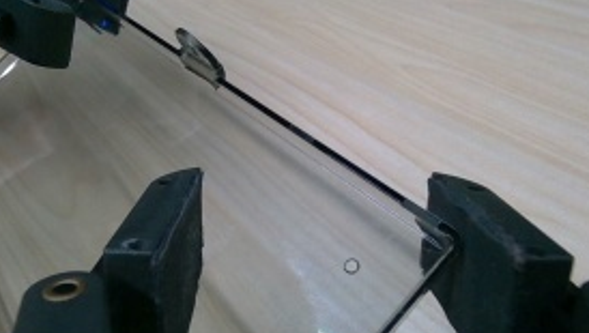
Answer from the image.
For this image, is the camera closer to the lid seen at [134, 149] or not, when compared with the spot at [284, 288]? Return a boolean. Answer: False
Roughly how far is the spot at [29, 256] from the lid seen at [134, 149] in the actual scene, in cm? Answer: 7.3
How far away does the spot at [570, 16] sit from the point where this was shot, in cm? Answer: 27.6
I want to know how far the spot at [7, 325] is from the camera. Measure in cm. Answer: 17.8
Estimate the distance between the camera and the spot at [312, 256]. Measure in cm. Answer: 18.5
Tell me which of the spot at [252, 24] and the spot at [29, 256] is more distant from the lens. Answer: spot at [252, 24]
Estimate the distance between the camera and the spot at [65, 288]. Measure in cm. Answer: 6.1
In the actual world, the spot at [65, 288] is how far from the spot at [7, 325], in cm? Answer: 15.1
